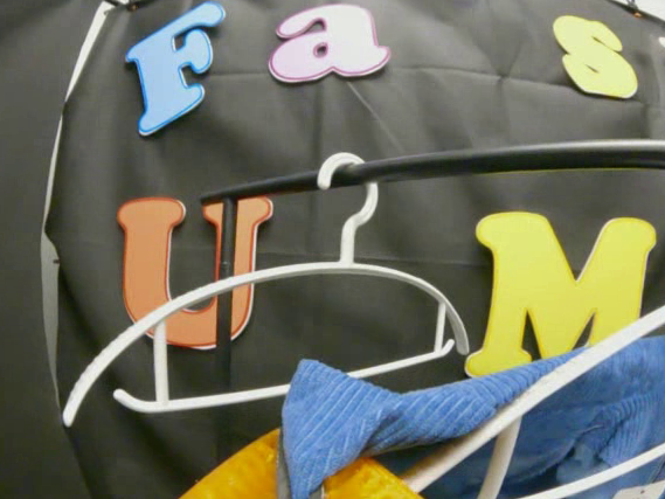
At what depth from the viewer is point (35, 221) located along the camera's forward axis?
537 millimetres

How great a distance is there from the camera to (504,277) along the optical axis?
1.689 feet

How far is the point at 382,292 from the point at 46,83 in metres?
0.810

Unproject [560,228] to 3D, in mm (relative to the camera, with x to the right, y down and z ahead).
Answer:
(375, -44, 532)

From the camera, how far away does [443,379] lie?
547 millimetres

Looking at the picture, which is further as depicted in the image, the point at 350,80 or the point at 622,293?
the point at 350,80

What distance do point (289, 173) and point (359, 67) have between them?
0.261m

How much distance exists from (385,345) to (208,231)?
0.354m

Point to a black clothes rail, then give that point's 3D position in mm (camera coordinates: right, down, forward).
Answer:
[514, 159], at (100, -56, 182)

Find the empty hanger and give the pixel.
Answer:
(257,290)

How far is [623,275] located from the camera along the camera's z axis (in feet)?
1.582

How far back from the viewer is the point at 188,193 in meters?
0.612

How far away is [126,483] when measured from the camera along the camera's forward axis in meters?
0.575

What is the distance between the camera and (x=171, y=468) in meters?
0.574

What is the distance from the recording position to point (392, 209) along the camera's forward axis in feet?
1.858

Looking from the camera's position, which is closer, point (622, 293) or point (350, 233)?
point (350, 233)

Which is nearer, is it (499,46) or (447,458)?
(447,458)

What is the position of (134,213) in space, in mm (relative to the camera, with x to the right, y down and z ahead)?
(-352, -78, 601)

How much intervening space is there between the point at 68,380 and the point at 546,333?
3.007 feet
